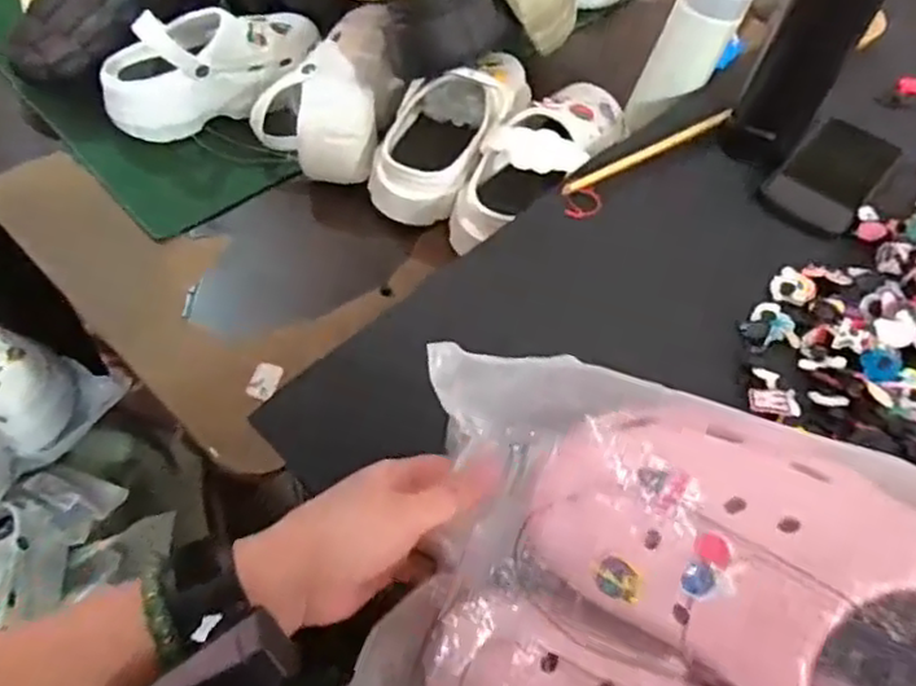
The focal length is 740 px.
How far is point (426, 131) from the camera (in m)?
0.734
